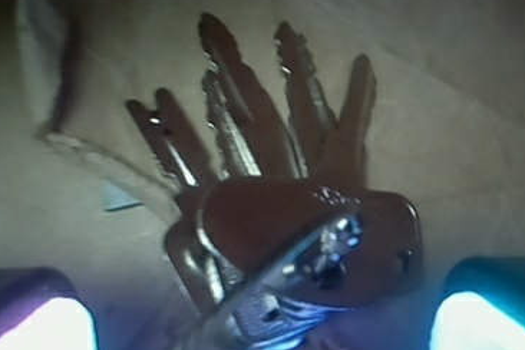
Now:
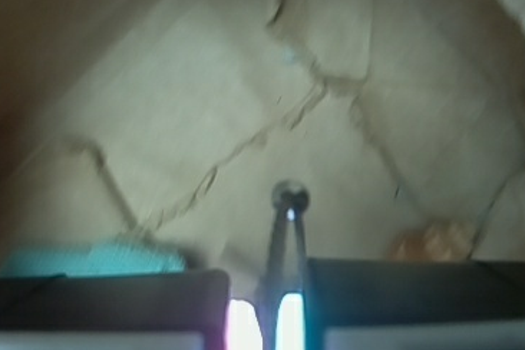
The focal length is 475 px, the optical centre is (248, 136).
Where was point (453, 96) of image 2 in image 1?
[514, 204]
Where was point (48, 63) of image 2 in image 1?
out of view
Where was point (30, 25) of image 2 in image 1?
out of view
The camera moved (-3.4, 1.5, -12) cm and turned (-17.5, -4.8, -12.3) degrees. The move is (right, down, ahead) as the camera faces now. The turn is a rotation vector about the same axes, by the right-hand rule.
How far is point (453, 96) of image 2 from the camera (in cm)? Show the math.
Match in image 1: (514, 204)
Lens distortion: too large to triangulate
Estimated depth ≈ 20.4 cm
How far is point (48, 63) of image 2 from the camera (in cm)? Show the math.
Match in image 1: out of view, so can't triangulate
Estimated depth ≈ 19.9 cm
